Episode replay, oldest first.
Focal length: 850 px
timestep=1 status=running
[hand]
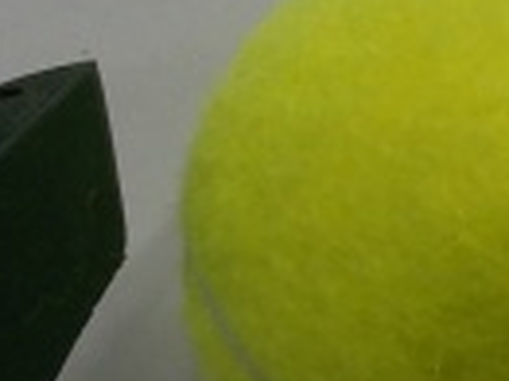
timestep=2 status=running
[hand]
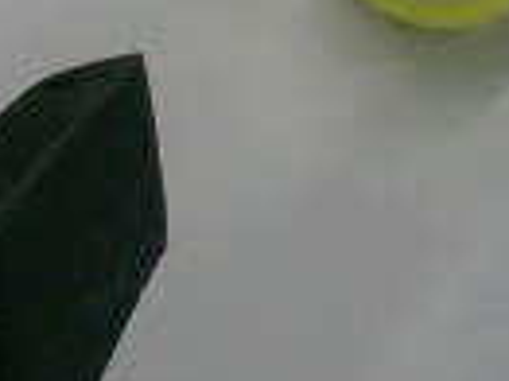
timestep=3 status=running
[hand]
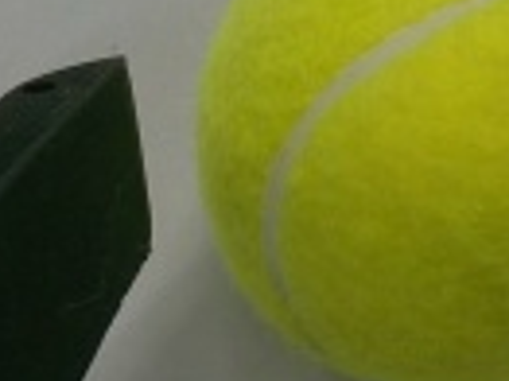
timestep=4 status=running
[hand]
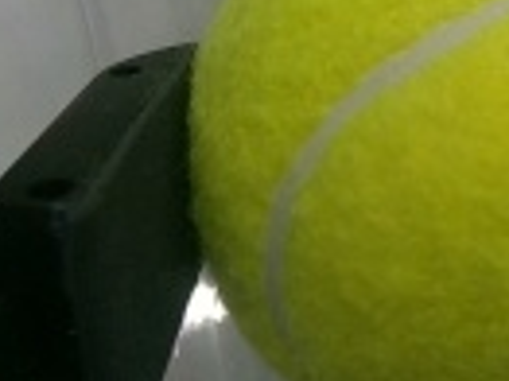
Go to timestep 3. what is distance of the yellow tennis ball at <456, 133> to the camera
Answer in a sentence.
The yellow tennis ball at <456, 133> has a depth from the camera of 3.1 inches.

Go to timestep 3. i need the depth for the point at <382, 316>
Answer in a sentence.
The picture puts the point at <382, 316> at a depth of 3.5 inches.

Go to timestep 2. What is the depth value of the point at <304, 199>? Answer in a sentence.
The estimated depth of the point at <304, 199> from the camera is 8.8 inches.

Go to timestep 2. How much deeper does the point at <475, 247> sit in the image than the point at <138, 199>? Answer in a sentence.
The point at <475, 247> is farther from the camera than the point at <138, 199> by 4.4 inches.

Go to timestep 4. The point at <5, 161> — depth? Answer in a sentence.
From the lens, the point at <5, 161> is about 7.3 inches away.

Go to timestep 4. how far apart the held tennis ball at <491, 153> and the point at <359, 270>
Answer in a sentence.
A straight line from the held tennis ball at <491, 153> to the point at <359, 270> would be 0.7 inches long.

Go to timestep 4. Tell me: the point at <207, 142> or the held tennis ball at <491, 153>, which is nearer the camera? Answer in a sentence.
Comparing the point at <207, 142> and the held tennis ball at <491, 153>, the smaller distance from the camera belongs to the held tennis ball at <491, 153>.

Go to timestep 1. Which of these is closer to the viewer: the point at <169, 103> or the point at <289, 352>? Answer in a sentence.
For the point at <169, 103> versus the point at <289, 352>, closer to the camera is the point at <289, 352>.

